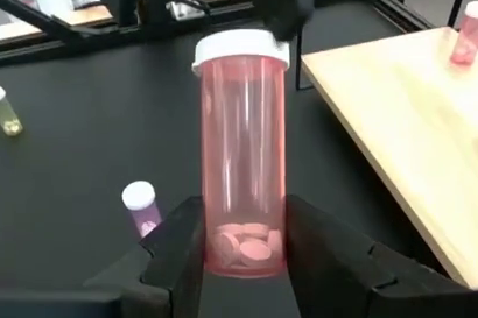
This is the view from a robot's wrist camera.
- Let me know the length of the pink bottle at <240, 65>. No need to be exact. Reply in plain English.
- 66 millimeters, roughly.
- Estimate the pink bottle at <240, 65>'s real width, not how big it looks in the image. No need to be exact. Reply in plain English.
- Close to 22 millimeters.
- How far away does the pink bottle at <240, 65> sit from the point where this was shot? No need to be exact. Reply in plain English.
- 103 millimeters.
